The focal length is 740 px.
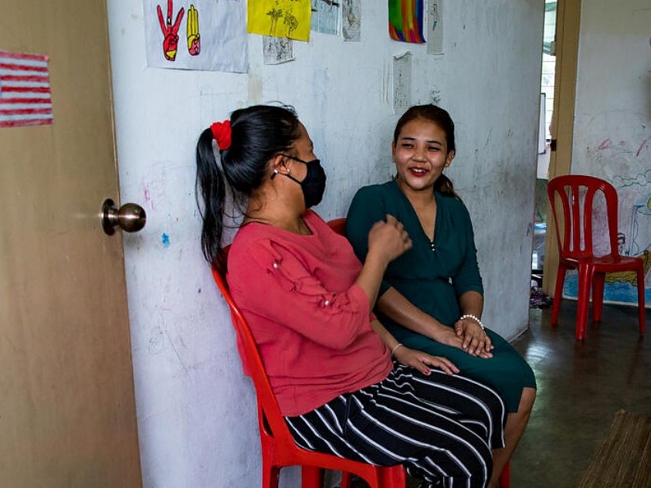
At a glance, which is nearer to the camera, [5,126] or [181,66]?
[5,126]

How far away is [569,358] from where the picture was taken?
364 cm

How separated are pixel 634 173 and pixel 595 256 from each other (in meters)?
0.69

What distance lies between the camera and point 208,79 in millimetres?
1749

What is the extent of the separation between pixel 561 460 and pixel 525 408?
657mm

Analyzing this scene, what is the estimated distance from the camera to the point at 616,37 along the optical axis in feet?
14.4

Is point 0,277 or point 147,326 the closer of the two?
point 0,277

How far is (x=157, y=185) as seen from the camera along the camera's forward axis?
1.66 m

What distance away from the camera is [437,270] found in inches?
87.5

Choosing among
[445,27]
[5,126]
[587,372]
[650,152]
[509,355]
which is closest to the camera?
[5,126]

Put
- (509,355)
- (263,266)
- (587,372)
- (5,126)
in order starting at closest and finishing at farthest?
(5,126)
(263,266)
(509,355)
(587,372)

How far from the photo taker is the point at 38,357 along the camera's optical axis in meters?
1.29

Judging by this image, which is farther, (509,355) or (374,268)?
(509,355)

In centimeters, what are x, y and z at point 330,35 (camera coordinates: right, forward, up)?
(2, 215, 60)

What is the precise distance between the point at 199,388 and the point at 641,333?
9.90 feet

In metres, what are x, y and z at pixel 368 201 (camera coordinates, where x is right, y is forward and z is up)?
(0.12, 2.08, 0.12)

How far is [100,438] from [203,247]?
0.49 metres

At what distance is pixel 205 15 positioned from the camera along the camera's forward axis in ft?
5.62

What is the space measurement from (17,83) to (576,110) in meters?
4.04

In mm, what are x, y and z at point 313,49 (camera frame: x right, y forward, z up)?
(-33, 2082, 543)

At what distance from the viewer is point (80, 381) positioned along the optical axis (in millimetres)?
1407

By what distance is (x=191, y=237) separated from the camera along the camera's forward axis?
1784 mm

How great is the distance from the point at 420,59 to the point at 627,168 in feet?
7.95
